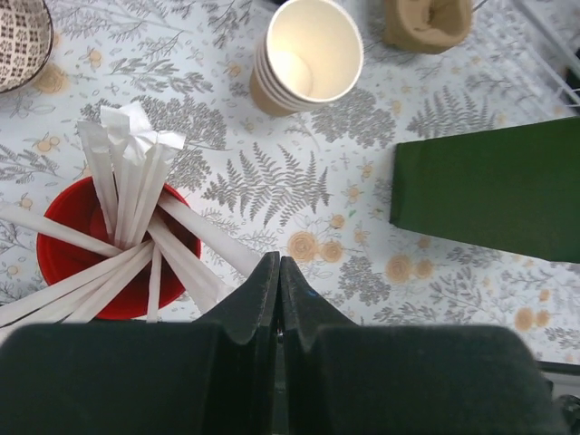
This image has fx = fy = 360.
1. Ranking the spot at 385,138 and the spot at 320,308 by distance from the camera, which comes out farther? Reply in plain English.
From the camera's viewpoint, the farther of the spot at 385,138 and the spot at 320,308 is the spot at 385,138.
2. How far is the spot at 286,38 from the spot at 385,138? Reply in plain English.
Measured point to point, the spot at 286,38 and the spot at 385,138 are 19.4 cm apart.
3. Which is nearer to the camera, would you say: the spot at 308,192 or the spot at 31,118? Reply in plain English.
Looking at the spot at 308,192 and the spot at 31,118, the camera sits closer to the spot at 31,118.
